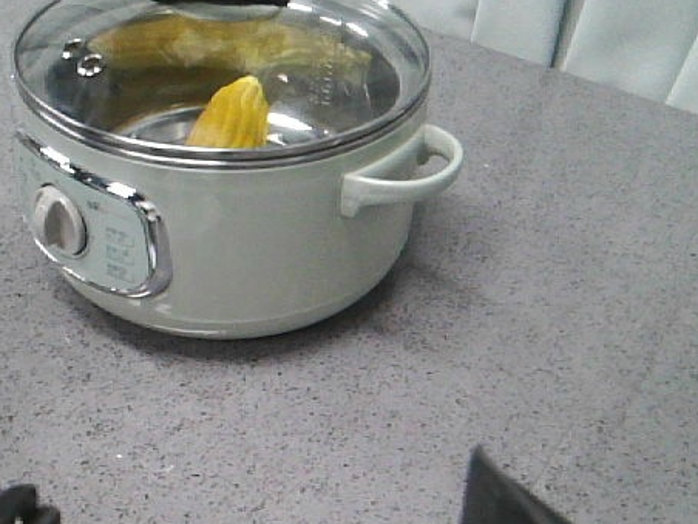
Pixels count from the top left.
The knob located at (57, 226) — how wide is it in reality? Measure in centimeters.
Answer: 3.7
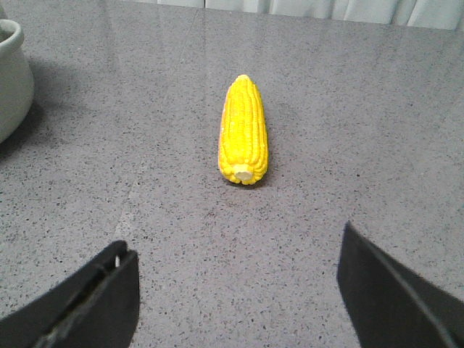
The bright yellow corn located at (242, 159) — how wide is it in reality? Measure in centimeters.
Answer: 4.7
